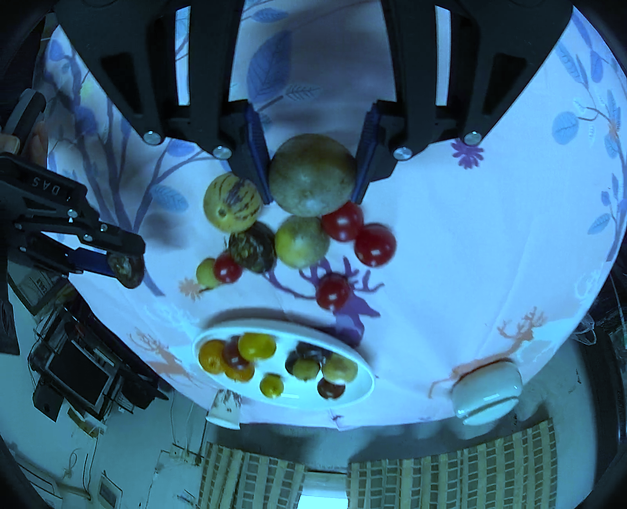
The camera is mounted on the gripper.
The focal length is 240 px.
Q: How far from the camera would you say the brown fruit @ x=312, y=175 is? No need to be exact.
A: Approximately 93 mm.
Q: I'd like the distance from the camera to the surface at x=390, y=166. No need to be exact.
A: It's about 87 mm away.
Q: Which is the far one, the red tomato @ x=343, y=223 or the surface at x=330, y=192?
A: The farther one is the red tomato @ x=343, y=223.
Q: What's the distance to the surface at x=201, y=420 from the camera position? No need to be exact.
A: Maybe 951 mm.
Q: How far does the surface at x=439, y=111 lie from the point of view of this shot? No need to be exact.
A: Approximately 62 mm.
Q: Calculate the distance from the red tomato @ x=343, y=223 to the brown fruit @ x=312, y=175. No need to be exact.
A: Approximately 68 mm.
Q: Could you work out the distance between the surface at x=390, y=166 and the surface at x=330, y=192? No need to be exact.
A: approx 27 mm
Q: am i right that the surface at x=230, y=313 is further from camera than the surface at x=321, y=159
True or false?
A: true
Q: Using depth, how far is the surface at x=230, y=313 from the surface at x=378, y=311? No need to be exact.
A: 167 mm or so.
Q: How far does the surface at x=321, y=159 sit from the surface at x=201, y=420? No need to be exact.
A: My estimate is 1365 mm.
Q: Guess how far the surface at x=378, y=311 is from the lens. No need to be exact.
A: That's 233 mm.
